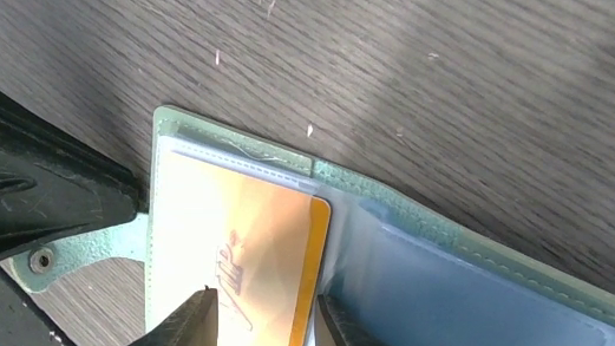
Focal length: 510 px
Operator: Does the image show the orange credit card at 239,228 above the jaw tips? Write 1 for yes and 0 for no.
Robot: 1
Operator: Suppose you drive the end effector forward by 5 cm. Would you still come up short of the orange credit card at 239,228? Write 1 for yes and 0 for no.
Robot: 0
